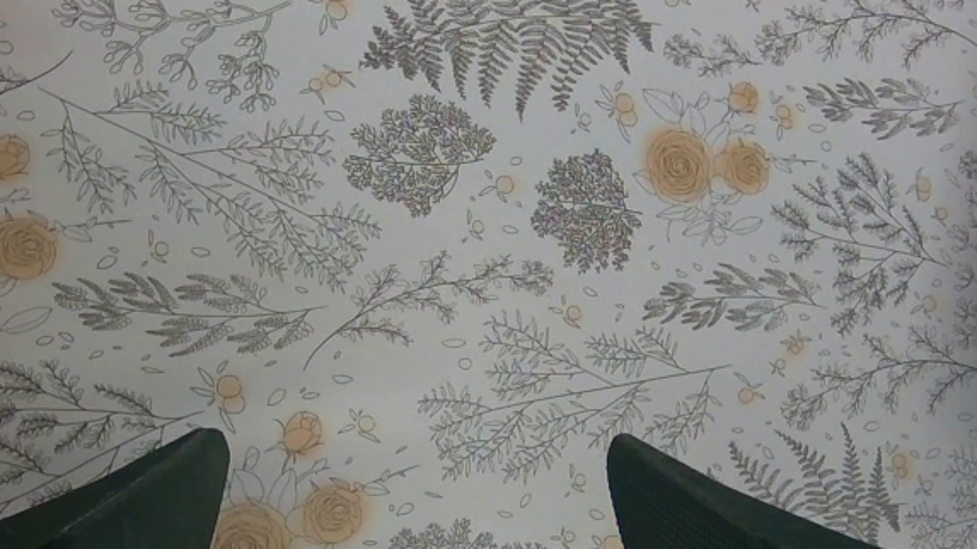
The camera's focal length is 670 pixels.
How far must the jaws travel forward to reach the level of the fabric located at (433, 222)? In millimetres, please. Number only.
177
